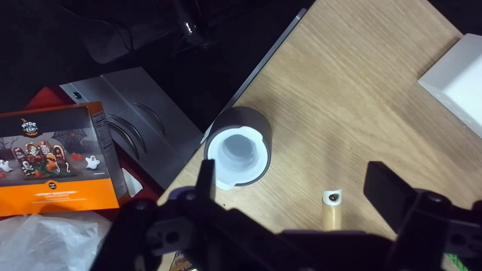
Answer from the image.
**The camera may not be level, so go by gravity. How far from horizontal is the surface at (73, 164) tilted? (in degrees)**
2

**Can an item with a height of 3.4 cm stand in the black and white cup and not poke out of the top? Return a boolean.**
true

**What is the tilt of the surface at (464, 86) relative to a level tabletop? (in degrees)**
6

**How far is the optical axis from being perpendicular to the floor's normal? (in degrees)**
70

